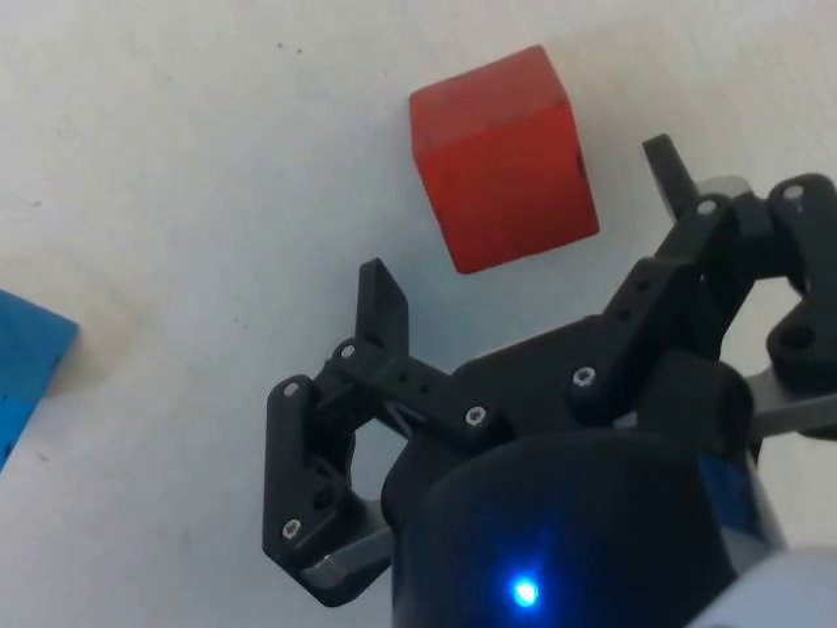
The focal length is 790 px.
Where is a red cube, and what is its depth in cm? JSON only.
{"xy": [505, 156], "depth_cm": 23.7}
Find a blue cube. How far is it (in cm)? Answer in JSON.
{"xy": [28, 361], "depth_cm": 30.5}
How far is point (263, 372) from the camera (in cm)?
35.3
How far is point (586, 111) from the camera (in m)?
0.287
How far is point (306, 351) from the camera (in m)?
0.347
